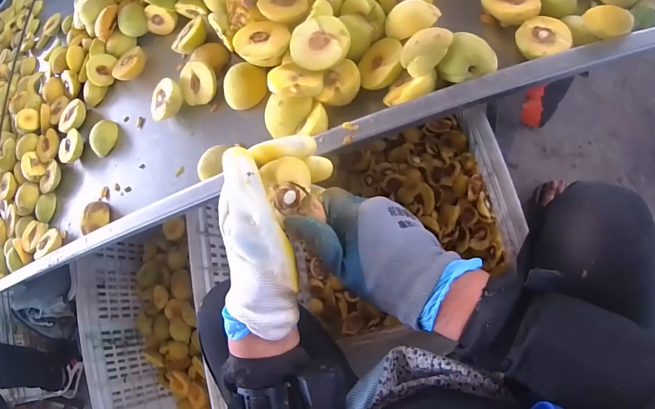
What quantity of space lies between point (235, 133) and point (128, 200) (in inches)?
7.65

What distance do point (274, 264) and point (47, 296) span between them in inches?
29.66

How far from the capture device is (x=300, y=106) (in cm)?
40.5

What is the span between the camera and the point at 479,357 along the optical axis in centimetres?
25.0

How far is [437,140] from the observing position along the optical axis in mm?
651

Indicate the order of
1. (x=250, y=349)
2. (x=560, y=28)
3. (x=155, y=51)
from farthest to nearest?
(x=155, y=51), (x=560, y=28), (x=250, y=349)

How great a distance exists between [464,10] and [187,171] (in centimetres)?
42.1

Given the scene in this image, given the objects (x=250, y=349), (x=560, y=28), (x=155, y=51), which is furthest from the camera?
(x=155, y=51)

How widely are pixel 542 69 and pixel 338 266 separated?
25.3cm

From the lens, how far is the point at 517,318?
241 mm

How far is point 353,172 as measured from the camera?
2.263ft

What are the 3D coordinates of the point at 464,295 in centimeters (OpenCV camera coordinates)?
(9.8, 6.5, 26.5)

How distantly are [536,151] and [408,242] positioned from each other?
57.3 cm

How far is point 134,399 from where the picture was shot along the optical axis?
74.5 centimetres

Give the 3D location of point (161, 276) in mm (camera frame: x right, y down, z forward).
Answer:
(-381, 164, 835)

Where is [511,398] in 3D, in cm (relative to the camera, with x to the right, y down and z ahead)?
(17.5, 18.5, 31.2)

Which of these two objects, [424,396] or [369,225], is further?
[424,396]

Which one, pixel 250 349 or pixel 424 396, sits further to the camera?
pixel 424 396

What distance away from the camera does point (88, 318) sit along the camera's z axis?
0.699 metres

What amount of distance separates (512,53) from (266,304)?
0.375 metres

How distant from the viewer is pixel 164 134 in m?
0.516

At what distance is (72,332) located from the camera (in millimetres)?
790
